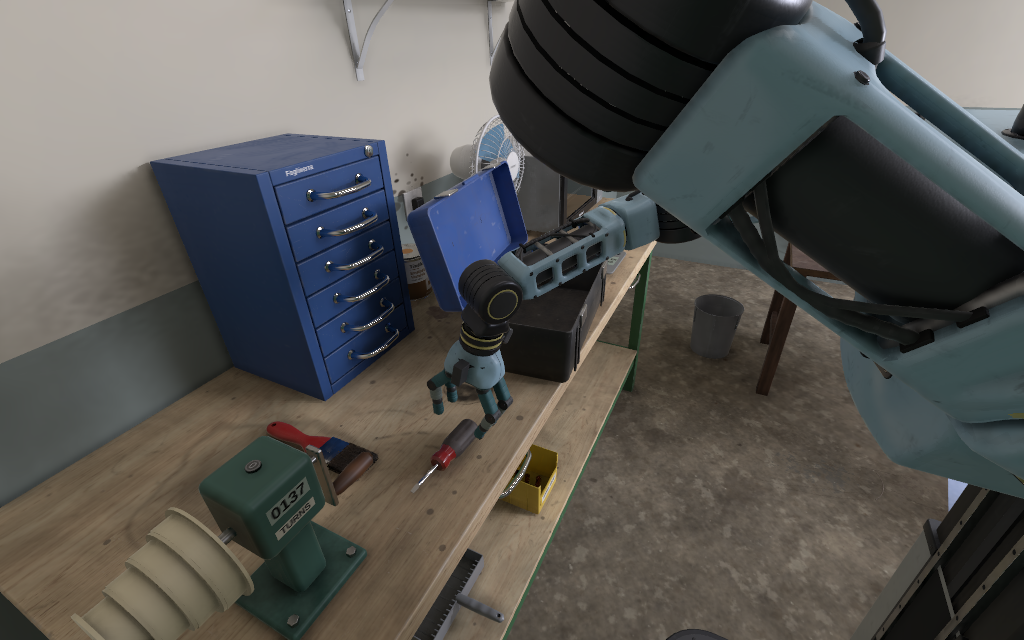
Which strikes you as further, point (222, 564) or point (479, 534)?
point (479, 534)

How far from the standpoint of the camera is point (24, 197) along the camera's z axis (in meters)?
0.65

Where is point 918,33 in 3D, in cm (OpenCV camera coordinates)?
(211.6, -149.1, 242.7)

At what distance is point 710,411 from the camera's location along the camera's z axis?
6.958 ft

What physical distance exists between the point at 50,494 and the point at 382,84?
1064 millimetres

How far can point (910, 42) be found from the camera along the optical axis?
2456 millimetres

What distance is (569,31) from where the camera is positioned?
0.15 metres

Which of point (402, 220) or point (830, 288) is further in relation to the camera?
point (830, 288)

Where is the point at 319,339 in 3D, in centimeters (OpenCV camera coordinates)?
(-34.4, 3.5, 83.2)

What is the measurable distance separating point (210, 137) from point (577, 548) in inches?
60.05

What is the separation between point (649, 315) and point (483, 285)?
8.030 feet

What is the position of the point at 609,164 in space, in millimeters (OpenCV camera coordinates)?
(37, -60, 179)

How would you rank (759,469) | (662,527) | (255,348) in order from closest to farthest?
(255,348)
(662,527)
(759,469)

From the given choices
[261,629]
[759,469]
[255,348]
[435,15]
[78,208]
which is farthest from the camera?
[759,469]

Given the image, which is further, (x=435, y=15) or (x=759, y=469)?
(x=759, y=469)

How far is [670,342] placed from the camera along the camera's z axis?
2.61 meters

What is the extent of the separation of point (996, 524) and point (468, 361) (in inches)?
24.13

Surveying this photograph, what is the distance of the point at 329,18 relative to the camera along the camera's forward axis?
3.346ft

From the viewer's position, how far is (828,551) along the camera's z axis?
1.54 meters

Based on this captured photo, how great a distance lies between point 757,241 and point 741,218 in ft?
0.04

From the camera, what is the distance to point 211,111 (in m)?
0.84

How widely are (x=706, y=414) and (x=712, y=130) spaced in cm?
216.5

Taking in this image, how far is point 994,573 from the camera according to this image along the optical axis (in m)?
0.47
